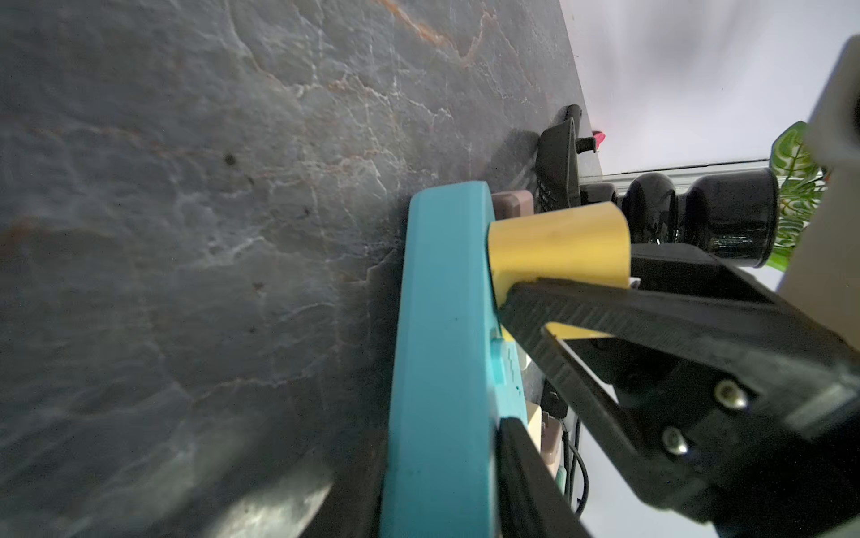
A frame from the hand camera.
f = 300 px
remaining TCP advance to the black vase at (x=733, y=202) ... 21.2 cm
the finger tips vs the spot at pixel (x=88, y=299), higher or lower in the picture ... lower
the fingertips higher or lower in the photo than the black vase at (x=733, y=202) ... lower
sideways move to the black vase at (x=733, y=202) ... 27.9 cm to the right
